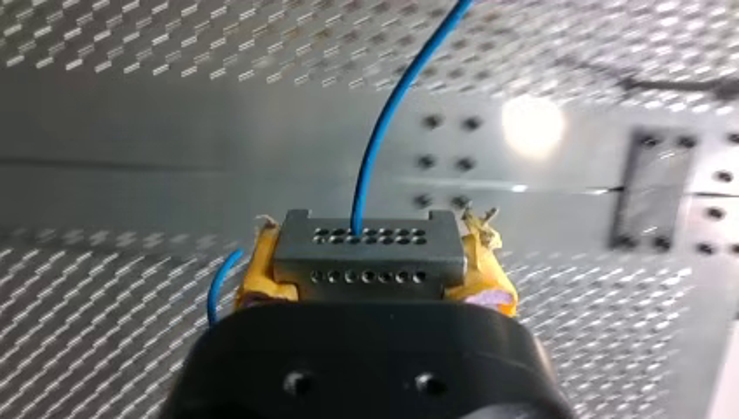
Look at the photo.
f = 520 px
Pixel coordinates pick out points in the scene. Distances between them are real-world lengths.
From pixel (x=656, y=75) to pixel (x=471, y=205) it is 16.8 centimeters.
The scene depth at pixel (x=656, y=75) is 40.0 centimeters.
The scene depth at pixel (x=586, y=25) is 38.8 centimeters.
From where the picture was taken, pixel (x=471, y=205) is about 41.8 centimeters away.
